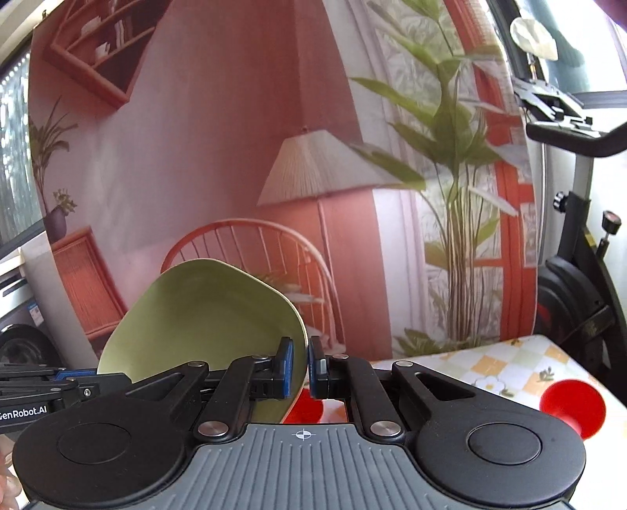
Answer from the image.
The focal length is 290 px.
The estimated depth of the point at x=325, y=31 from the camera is 44.3 cm.
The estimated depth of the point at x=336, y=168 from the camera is 54.6 cm.
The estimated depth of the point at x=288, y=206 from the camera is 58.2 cm.
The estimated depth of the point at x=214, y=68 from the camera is 48.0 cm.
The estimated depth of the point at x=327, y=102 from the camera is 49.8 cm.
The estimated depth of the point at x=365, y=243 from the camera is 60.4 cm.
